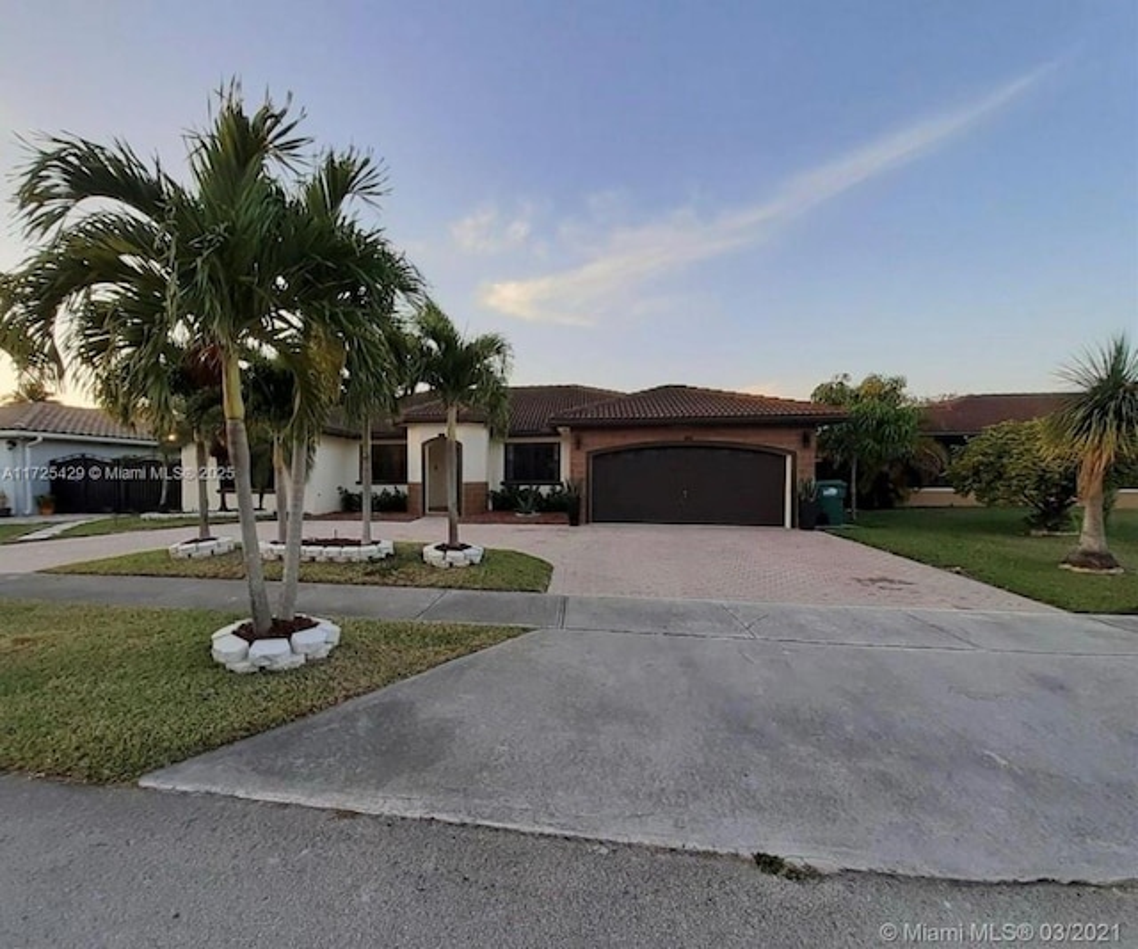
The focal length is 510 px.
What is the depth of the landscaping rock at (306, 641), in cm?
463.7
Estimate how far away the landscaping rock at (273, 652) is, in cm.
441.4
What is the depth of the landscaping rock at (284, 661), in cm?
448.0
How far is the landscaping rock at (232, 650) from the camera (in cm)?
438.7
